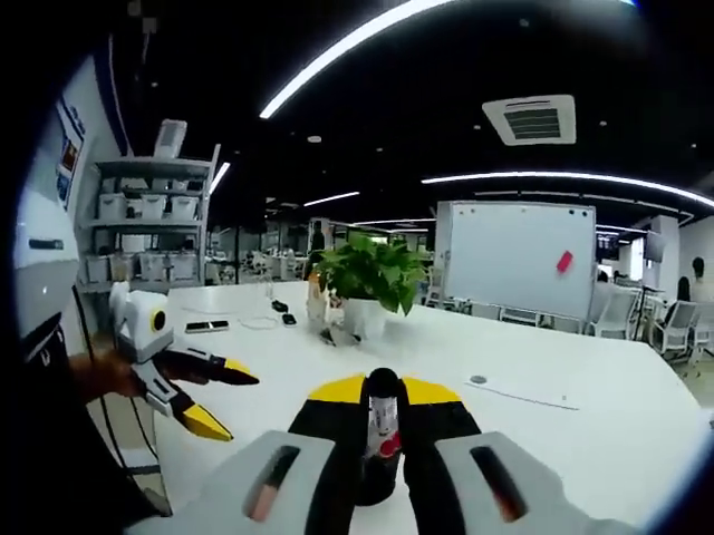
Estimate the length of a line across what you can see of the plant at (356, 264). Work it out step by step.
Real size ≈ 32.3 cm
Edges: (322, 255), (416, 281)
Size in the image = √((416 − 322)² + (281 − 255)²) = 98 px
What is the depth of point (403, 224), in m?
5.191
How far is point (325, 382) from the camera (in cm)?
46.2
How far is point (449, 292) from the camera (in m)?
1.470
